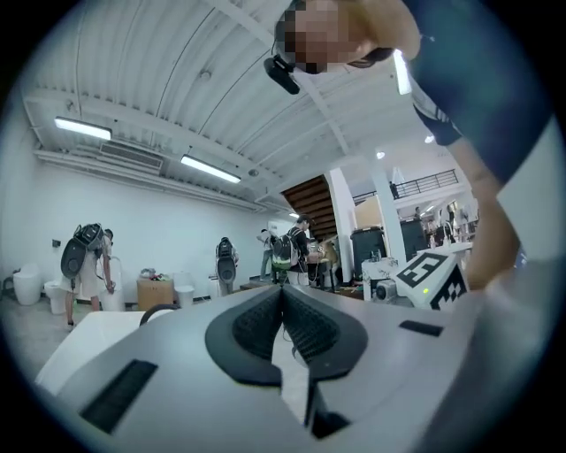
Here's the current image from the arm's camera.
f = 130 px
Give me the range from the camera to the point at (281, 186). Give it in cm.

Roughly 301.8 cm.

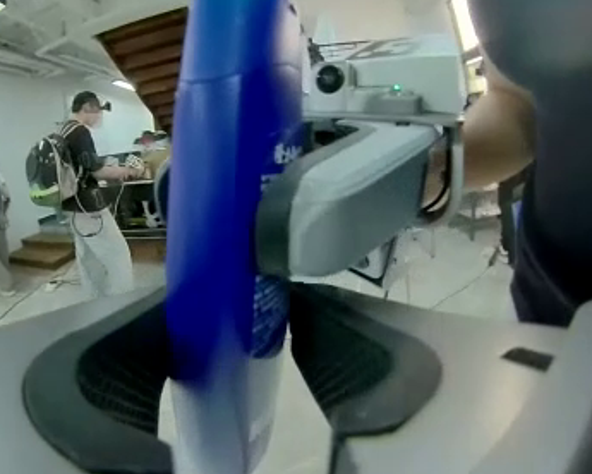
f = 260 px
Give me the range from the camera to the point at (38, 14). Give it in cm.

Roughly 108.2 cm.

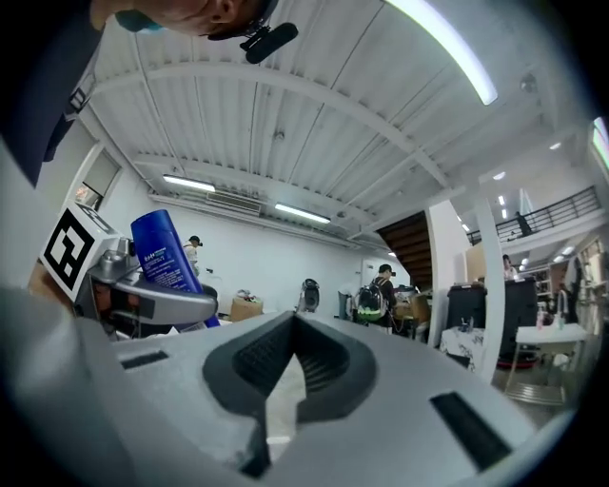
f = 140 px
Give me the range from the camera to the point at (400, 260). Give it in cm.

Roughly 320.6 cm.

